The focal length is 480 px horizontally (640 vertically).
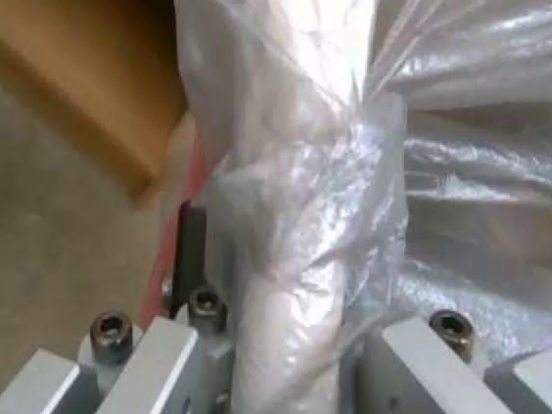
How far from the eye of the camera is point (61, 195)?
1.717ft

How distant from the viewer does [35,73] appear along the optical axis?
1.639 ft

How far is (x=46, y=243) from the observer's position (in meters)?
0.495

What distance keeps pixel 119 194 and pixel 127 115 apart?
0.076m

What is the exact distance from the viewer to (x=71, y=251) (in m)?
0.513

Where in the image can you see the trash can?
(282,337)

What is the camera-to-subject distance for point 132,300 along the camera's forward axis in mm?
548

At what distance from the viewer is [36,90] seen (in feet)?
1.673

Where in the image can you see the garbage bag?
(517, 23)

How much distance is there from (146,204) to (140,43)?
16.9 centimetres

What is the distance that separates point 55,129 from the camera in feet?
1.782

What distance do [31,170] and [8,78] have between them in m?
0.085

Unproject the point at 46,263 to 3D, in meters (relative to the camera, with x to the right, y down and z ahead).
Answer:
(-0.248, 0.047, 0.488)

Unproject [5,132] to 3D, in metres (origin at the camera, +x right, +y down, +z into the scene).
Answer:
(-0.307, -0.063, 0.501)

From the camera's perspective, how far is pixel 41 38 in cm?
51.6

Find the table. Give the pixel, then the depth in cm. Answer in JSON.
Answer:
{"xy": [18, 30], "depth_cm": 49.6}

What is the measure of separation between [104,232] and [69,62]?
158 millimetres
